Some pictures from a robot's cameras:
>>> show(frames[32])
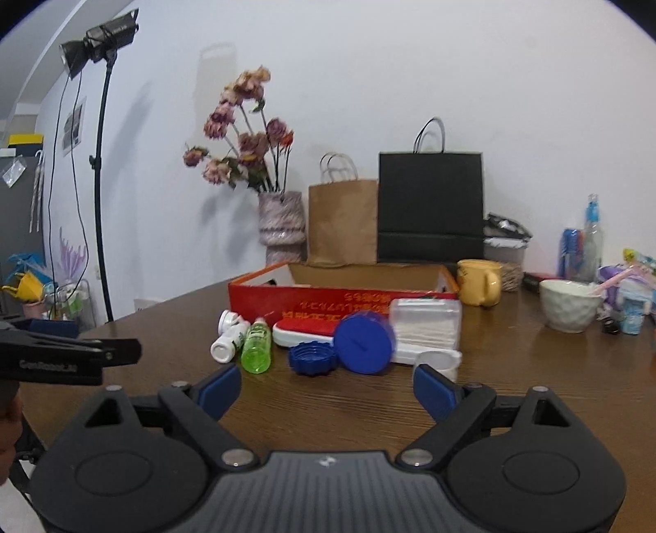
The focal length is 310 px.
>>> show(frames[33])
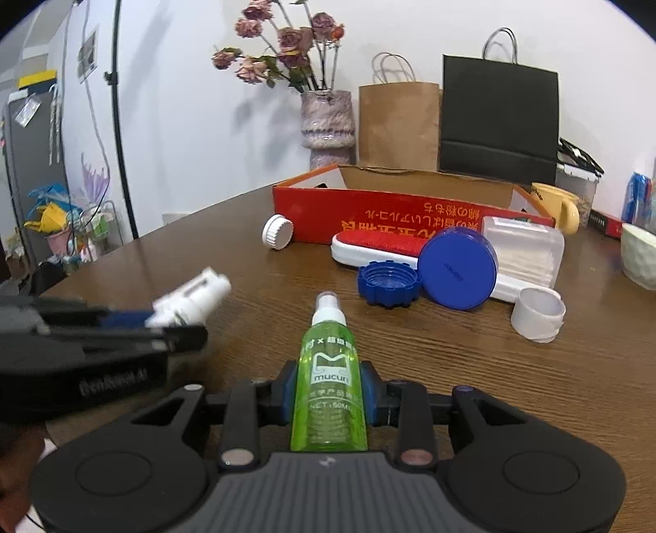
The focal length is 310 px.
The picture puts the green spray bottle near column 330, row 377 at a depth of 124mm.
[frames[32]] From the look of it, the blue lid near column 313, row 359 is 314mm from the camera.
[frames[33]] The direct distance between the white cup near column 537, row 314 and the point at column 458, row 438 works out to 163mm.
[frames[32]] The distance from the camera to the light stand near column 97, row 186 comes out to 745mm.
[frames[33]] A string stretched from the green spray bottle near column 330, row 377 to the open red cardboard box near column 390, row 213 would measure 233mm.
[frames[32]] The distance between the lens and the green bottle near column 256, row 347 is 321mm.
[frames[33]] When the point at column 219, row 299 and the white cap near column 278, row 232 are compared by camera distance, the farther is the white cap near column 278, row 232.
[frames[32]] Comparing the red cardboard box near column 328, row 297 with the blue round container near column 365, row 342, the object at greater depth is the red cardboard box.
